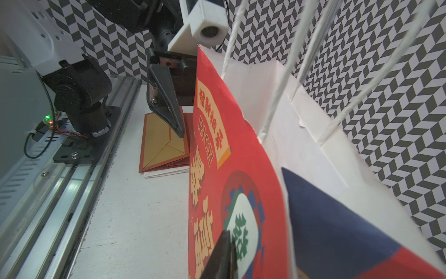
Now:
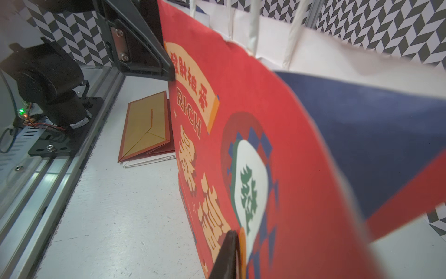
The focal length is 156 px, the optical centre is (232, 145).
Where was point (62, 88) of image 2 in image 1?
[95, 100]
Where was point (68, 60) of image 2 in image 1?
[102, 74]
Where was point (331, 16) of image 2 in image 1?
[329, 51]
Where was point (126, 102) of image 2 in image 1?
[143, 113]
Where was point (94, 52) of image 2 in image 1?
[110, 61]
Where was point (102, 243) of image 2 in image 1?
[129, 251]
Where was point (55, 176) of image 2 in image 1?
[79, 182]
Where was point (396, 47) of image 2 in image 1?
[386, 86]
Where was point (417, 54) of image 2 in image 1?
[402, 94]
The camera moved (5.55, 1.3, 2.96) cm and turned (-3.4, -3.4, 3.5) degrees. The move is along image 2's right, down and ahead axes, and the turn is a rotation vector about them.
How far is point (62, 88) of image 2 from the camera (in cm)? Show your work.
In image 1: (95, 100)
Lens distortion: small
Corrected for the turn = (95, 100) rotated by (3.4, 3.4, -3.5) degrees = (106, 100)
Parallax in x = 106 - 62 = 44 px
Pixels from centre = 106 - 232 = -126 px
Depth = (focal length * move right - pixels from centre * move ahead) / parallax = (156 * 5.55 - (-126) * 2.96) / 44 = (865.8 - (-372.96)) / 44 = 1238.76 / 44 = 28.2 cm
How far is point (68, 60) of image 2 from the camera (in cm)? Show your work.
In image 1: (102, 74)
Lens distortion: small, but non-square pixels can throw off triangulation
Depth: about 29.1 cm
